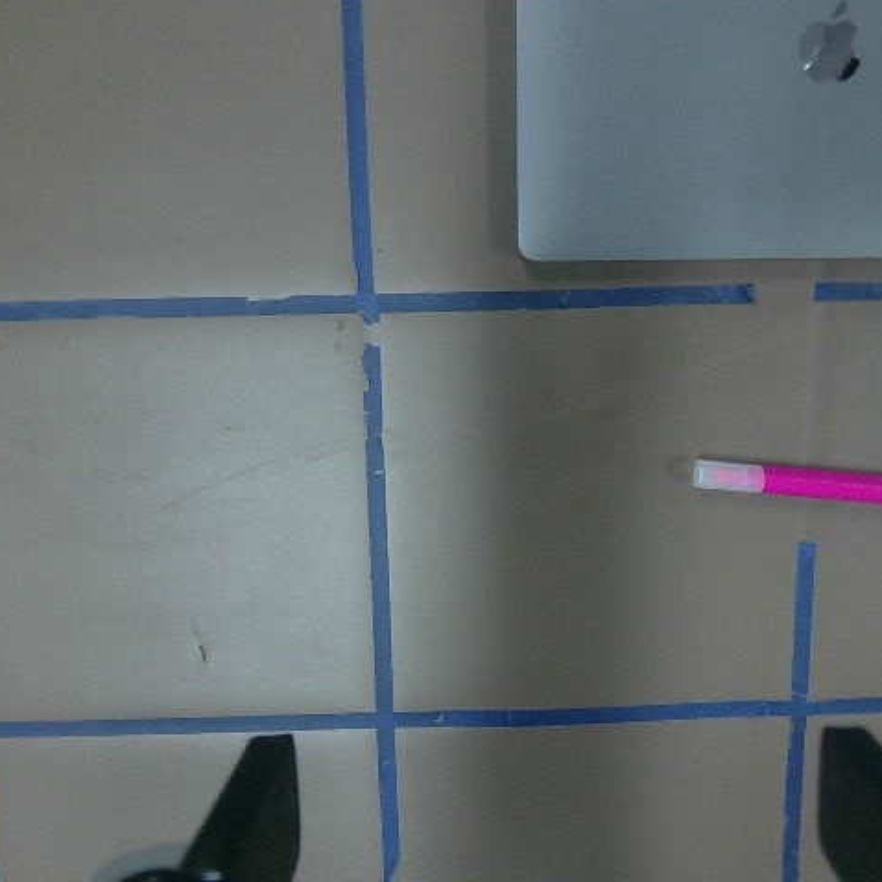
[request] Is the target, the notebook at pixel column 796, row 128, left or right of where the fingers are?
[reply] right
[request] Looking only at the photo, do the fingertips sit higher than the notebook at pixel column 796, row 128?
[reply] no
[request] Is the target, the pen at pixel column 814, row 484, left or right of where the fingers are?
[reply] right
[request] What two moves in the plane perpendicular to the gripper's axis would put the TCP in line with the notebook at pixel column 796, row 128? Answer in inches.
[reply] right: 6 inches, up: 7 inches
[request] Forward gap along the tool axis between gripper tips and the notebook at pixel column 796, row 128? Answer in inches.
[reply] roughly 11 inches
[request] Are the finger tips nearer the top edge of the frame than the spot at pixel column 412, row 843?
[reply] yes
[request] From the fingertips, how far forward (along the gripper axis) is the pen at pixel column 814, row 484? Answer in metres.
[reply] roughly 0.30 metres
